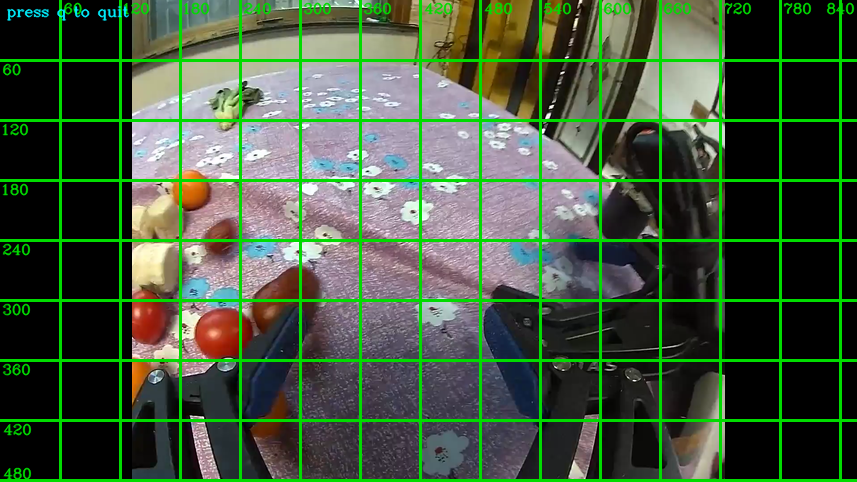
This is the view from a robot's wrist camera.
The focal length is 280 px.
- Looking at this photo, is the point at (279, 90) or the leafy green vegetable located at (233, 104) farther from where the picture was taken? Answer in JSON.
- {"value": "point at (279, 90)"}
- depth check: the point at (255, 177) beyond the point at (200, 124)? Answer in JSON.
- {"value": false}
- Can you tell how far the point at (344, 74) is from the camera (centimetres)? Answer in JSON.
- {"value_cm": 49.7}
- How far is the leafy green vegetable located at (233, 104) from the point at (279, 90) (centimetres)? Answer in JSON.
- {"value_cm": 12.8}
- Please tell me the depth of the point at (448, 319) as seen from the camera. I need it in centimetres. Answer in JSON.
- {"value_cm": 15.9}
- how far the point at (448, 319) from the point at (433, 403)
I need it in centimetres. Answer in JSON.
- {"value_cm": 5.1}
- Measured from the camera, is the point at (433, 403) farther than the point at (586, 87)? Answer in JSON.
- {"value": false}
